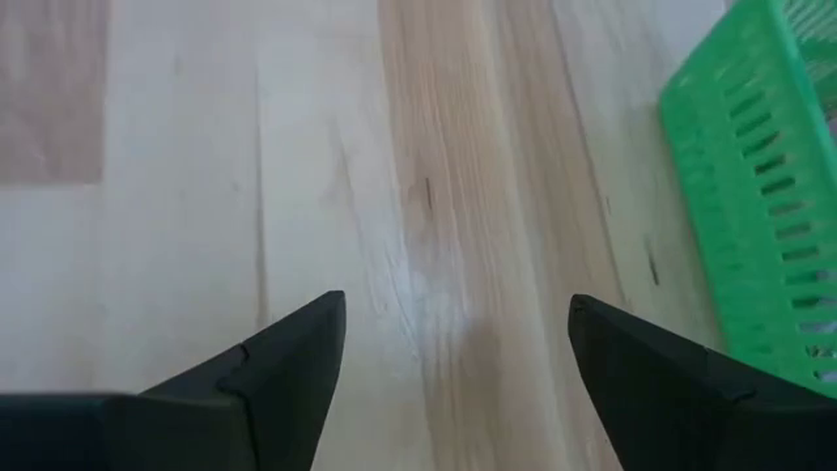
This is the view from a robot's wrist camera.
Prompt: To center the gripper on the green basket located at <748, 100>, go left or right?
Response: right

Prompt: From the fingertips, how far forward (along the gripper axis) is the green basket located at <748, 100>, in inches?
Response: 1.8

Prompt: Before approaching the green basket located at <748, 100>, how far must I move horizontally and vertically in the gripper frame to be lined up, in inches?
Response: 3.7 right, 1.9 up

